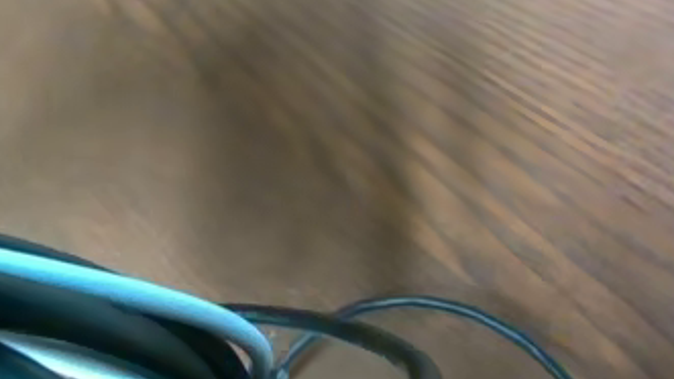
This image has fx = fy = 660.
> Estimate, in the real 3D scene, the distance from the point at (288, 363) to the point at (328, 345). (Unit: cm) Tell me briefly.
That's roughly 1.9 cm.
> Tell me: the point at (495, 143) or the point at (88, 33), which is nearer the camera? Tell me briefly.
The point at (495, 143).
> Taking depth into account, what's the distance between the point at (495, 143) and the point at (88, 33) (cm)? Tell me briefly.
25.2 cm or so.
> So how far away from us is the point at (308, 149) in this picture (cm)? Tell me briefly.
The depth is 33.2 cm.
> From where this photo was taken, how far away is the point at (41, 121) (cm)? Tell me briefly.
Its depth is about 36.8 cm.
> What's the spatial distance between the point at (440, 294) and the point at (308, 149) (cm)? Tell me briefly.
roughly 9.6 cm
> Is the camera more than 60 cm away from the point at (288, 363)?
nope
